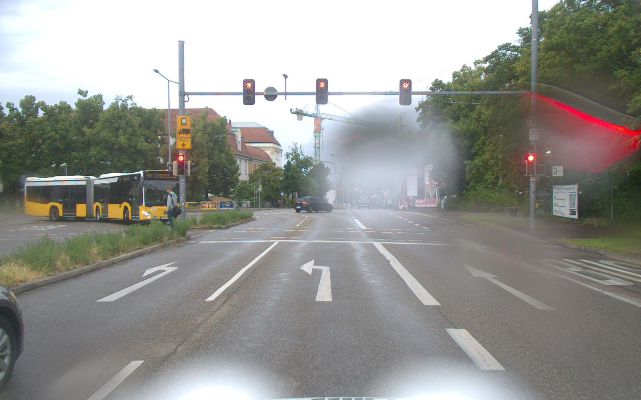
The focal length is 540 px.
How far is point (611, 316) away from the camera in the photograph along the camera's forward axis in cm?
727

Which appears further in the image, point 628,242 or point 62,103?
point 62,103

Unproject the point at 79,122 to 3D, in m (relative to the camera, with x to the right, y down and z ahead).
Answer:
(-34.23, -10.55, 77.32)

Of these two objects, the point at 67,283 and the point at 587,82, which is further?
the point at 587,82

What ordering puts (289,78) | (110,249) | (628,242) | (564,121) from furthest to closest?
(564,121)
(289,78)
(628,242)
(110,249)

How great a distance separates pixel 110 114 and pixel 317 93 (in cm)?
4993

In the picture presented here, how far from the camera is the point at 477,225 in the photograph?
29043mm

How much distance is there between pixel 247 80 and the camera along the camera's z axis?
22.9m

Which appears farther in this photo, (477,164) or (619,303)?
(477,164)

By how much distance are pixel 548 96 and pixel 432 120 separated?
34935 mm

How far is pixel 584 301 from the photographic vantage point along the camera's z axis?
8.29 m

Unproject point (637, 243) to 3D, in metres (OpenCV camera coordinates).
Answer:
(9.76, 1.27, 16.60)

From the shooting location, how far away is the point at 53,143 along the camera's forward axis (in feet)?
213

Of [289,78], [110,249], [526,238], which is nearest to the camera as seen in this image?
[110,249]

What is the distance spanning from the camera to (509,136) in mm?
32234

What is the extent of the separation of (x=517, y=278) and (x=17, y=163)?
66598mm

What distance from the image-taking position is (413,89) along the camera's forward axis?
22.8 m

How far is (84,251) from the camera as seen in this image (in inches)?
489

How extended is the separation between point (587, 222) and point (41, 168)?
68922 mm

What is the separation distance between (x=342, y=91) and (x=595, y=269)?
1352 cm

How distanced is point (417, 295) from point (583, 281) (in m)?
3.95

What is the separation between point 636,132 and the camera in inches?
761

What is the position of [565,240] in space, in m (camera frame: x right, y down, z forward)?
(8.27, 1.32, 18.17)
